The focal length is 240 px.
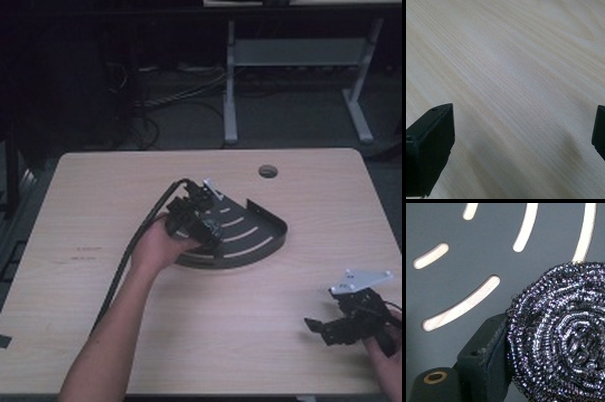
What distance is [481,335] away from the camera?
82 millimetres

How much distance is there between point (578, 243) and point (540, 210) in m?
0.04

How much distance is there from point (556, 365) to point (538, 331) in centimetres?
1.3

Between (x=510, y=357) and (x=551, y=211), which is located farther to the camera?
(x=551, y=211)

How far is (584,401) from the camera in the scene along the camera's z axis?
7.4 centimetres

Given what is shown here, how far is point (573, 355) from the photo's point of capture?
7.6 centimetres

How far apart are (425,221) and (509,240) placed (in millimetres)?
58

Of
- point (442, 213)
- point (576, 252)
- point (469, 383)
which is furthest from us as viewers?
point (442, 213)

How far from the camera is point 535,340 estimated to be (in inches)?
3.17

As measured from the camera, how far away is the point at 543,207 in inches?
6.72

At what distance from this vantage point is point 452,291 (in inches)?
6.68

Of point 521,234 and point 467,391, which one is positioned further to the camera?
point 521,234

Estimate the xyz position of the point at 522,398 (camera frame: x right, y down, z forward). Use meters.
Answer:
(0.011, 0.059, 0.148)

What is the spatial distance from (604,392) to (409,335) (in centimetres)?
13.1

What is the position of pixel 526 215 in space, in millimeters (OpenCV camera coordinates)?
(15, -60, 171)

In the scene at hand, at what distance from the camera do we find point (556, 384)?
7.7cm

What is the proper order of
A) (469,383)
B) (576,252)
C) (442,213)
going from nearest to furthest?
(469,383), (576,252), (442,213)

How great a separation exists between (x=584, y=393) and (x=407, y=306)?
0.437 feet

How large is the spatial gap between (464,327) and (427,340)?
0.078 ft

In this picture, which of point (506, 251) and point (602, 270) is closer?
point (602, 270)

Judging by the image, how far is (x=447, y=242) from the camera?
0.580ft

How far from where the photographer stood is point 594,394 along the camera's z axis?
73 mm

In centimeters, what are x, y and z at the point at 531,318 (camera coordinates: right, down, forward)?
(0.9, 0.5, 8.3)
